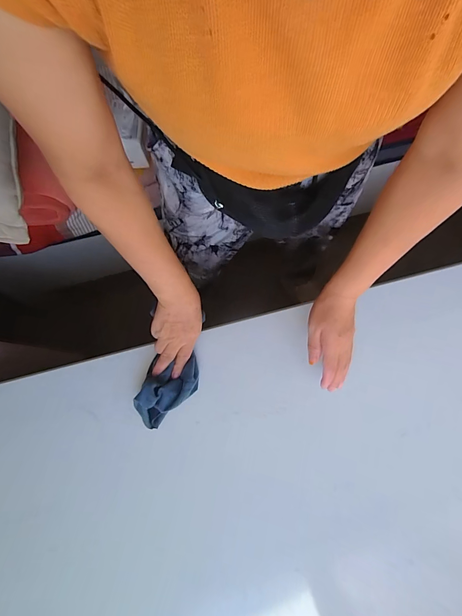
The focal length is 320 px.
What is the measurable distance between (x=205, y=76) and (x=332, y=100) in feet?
0.294

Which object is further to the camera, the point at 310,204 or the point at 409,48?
the point at 310,204

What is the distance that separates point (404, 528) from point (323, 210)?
62.3 centimetres

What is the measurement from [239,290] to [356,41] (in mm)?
960

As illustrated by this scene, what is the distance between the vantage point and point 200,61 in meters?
0.190

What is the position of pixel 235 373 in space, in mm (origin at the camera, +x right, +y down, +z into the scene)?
(13, 183, 906)

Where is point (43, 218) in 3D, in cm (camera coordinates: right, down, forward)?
(-45.6, -21.7, 78.4)

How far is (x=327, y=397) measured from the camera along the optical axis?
32.75 inches

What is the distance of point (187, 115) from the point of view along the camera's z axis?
0.234m

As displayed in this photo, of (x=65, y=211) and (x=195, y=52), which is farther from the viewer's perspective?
(x=65, y=211)

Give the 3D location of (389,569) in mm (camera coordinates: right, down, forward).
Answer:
(290, 477, 589)

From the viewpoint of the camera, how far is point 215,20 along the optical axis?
171 mm

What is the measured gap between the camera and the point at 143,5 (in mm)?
162

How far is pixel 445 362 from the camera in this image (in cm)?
74.4

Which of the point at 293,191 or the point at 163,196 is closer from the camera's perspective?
the point at 293,191

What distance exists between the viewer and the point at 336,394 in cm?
82.7

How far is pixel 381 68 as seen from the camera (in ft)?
0.664

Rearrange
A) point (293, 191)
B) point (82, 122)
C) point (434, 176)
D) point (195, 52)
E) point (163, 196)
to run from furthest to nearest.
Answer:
point (163, 196) → point (293, 191) → point (434, 176) → point (82, 122) → point (195, 52)

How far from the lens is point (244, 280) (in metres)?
1.146

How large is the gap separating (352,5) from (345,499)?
2.562ft

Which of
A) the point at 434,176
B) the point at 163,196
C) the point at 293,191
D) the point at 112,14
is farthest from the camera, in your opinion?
the point at 163,196

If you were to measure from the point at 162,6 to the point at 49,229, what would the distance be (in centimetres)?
79.6

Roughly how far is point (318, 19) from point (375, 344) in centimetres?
78.9
